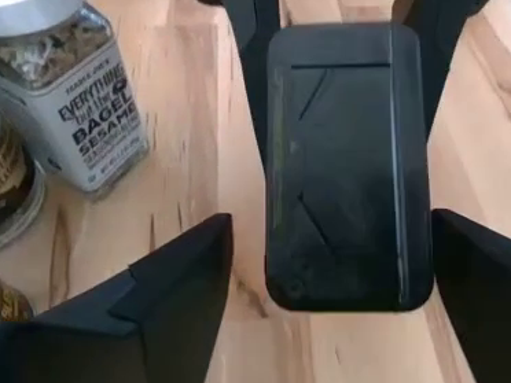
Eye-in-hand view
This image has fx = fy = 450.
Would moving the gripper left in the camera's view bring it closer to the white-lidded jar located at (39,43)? Yes.
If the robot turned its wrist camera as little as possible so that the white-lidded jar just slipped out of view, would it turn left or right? Right.
